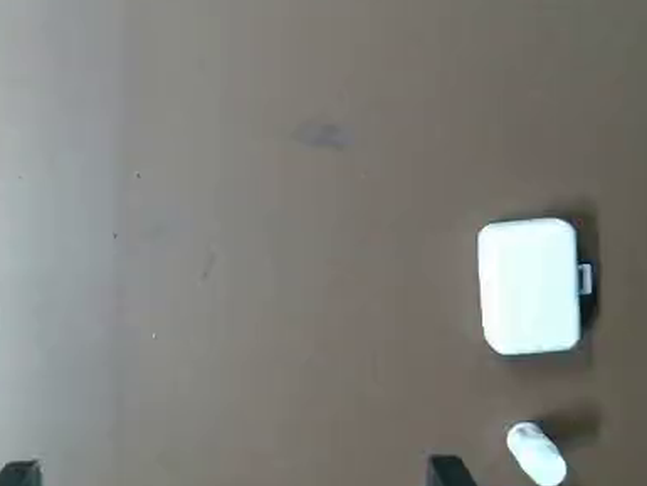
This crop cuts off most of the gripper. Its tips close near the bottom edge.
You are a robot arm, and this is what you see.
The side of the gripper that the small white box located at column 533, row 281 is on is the right.
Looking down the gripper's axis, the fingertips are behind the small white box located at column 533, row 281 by 364 mm.
